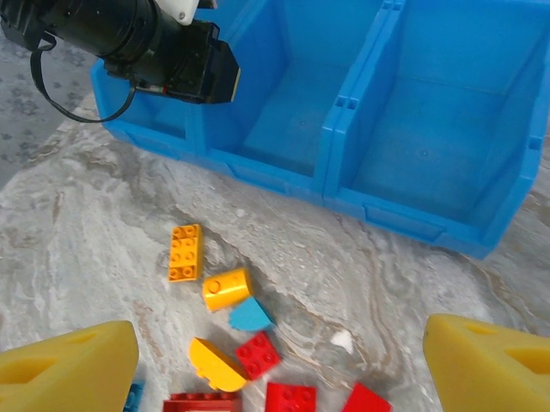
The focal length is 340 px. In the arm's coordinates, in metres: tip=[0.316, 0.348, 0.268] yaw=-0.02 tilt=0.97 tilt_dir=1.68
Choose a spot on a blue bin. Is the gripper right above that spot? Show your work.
Blue bin: at (394, 115)
Spot straight below the gripper: (333, 375)
Error right in the image ~ 0.100 m
Error up in the image ~ 0.276 m
Image right, in the arm's axes = (cos(yaw), sin(yaw)) = (cos(-0.02), sin(-0.02)) = (1.000, -0.020)
Image up, in the arm's axes = (-sin(yaw), cos(yaw)) = (0.020, 1.000)
Move = error right * image right + error up * image up = 0.100 * (1.000, -0.020) + 0.276 * (0.020, 1.000) = (0.106, 0.274) m
Goal = tip + move = (0.316, 0.348) + (0.106, 0.274) = (0.422, 0.622) m
Distance to move = sqrt(0.106**2 + 0.274**2) = 0.294 m
Lined up (within 0.02 m)? 0.294 >= 0.02, so no
